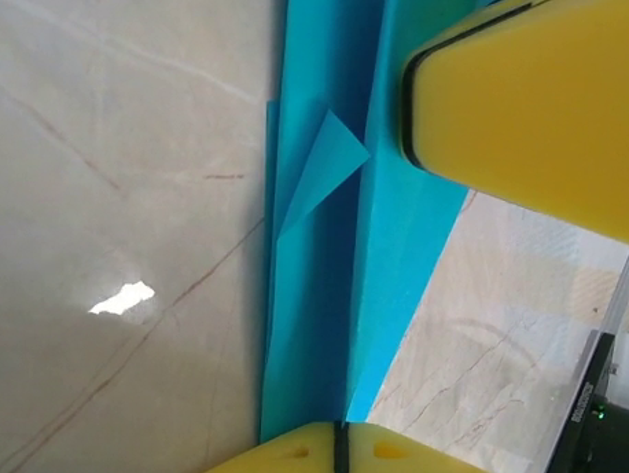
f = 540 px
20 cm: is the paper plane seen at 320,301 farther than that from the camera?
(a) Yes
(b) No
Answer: b
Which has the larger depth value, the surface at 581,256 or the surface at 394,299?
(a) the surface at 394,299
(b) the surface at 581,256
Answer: b
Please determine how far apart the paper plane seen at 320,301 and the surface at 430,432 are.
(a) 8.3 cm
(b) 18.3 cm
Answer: a
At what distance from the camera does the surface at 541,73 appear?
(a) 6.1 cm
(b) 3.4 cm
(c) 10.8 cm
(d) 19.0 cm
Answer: a
